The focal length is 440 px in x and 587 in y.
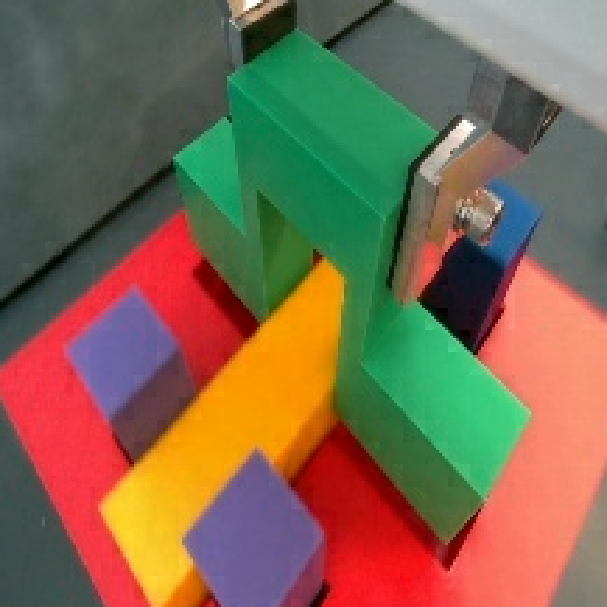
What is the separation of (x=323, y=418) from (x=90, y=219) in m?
0.230

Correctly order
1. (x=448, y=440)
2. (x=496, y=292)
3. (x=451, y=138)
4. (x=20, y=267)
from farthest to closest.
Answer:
(x=20, y=267) > (x=496, y=292) > (x=448, y=440) > (x=451, y=138)

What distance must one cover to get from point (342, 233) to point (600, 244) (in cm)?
27.0

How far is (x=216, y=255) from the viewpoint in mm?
230

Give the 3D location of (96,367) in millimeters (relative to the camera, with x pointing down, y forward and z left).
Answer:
(17, 152, 72)

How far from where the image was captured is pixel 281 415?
0.173 meters

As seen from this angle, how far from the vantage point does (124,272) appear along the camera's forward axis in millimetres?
240

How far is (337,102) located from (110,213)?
25.5 cm

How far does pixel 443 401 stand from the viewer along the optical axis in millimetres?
160

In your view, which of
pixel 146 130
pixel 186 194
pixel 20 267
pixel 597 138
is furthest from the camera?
pixel 597 138

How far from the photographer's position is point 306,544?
0.125 metres

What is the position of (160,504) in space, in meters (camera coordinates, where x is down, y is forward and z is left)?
(0.054, 0.158, 0.051)

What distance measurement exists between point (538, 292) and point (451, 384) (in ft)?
0.327

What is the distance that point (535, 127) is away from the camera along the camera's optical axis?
9.4 cm

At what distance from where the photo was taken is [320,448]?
7.71 inches

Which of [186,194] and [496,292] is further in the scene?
[186,194]

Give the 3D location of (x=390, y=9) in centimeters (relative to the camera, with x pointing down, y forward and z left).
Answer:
(-23.9, 46.5, -9.4)

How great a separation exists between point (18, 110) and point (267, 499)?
28.5cm

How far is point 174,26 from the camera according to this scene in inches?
13.67

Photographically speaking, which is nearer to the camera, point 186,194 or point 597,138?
point 186,194

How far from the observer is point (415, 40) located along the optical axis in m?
0.438

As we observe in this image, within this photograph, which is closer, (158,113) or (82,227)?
(82,227)

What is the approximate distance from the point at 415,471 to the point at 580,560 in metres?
0.119
